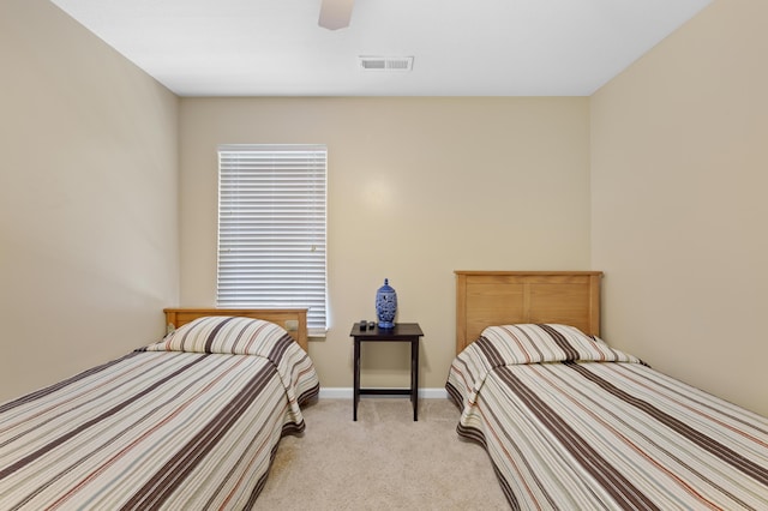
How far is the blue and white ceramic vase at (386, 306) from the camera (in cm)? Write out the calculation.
Edges: (386, 278), (386, 329)
Physical size: about 39.8 cm
Apparent size = 329 - 278 = 51 px
Focal length: about 340 px
Distance from the camera = focal length * physical size / apparent size = 340 * 39.8 / 51 = 265.3 cm
